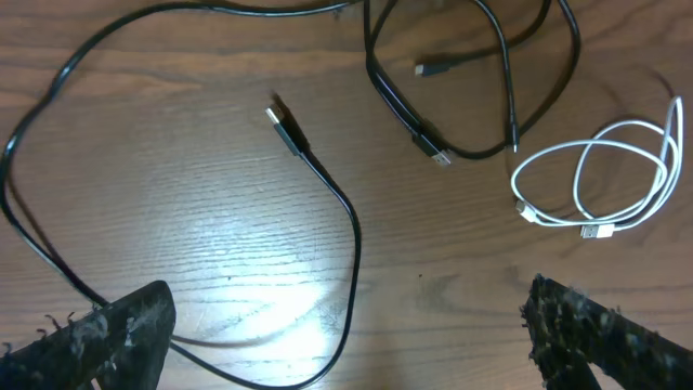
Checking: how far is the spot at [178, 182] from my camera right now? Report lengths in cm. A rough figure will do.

Somewhere near 27 centimeters.

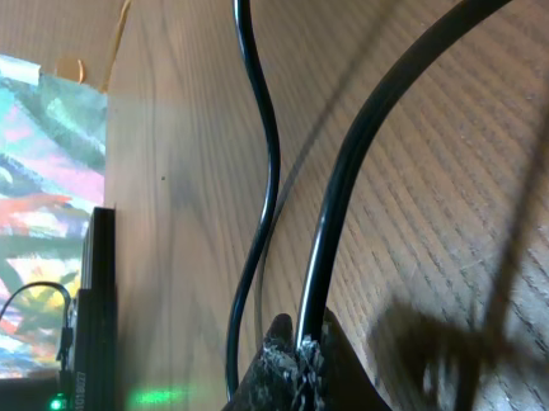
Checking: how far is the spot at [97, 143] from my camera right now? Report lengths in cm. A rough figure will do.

Somewhere near 83 centimeters.

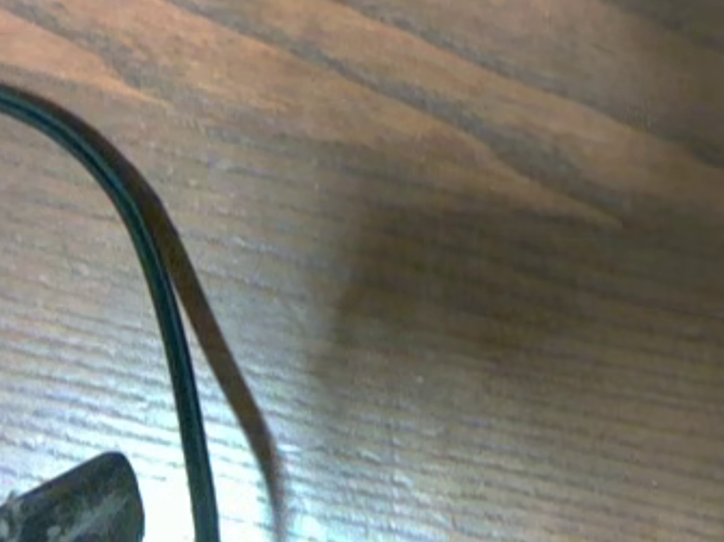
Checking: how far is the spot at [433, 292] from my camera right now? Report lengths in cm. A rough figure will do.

Somewhere near 15 centimeters.

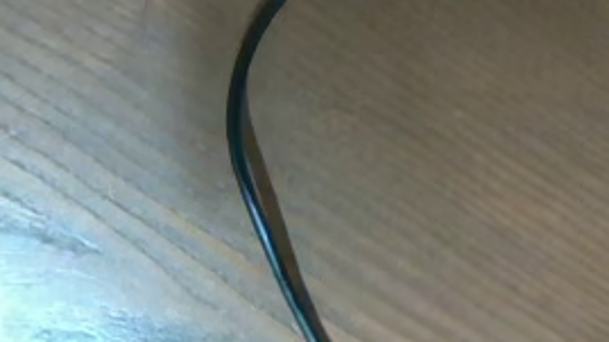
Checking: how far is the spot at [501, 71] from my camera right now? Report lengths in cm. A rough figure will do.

Somewhere near 26 centimeters.

